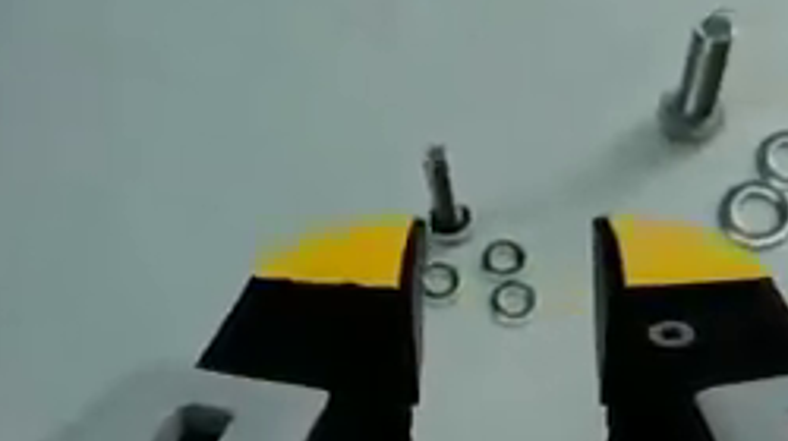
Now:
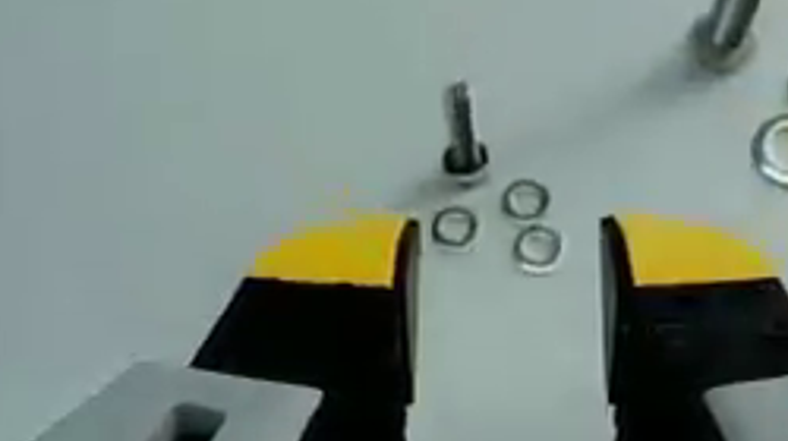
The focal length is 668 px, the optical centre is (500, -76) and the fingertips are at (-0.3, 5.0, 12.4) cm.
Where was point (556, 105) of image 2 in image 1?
[534, 171]
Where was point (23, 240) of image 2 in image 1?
[34, 275]
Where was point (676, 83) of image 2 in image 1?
[648, 151]
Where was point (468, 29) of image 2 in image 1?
[453, 104]
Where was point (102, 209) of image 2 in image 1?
[109, 251]
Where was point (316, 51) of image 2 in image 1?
[313, 120]
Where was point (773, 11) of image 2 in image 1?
[740, 83]
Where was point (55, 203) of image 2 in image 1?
[65, 243]
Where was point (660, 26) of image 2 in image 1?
[635, 97]
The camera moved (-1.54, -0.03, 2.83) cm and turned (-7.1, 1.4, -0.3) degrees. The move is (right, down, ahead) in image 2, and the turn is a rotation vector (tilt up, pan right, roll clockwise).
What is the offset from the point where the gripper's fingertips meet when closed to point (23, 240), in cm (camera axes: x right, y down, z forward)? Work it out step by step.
In image 1: (34, 275)
Lens distortion: too large to triangulate
Estimated depth ~ 22.0 cm
Right of the camera ~ -21.7 cm
Down from the camera ~ 14.4 cm
From the fingertips = (right, down, depth) - fingertips = (-21.7, 14.4, 22.0) - (-0.3, 5.0, 12.4) = (-21.4, 9.4, 9.6) cm
Between the fingers? no
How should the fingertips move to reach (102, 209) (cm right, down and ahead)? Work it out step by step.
In image 1: (109, 251)
Lens distortion: too large to triangulate
Estimated depth ~ 23.7 cm
Right of the camera ~ -17.6 cm
Down from the camera ~ 12.6 cm
From the fingertips = (right, down, depth) - fingertips = (-17.6, 12.6, 23.7) - (-0.3, 5.0, 12.4) = (-17.3, 7.6, 11.3) cm
Between the fingers? no
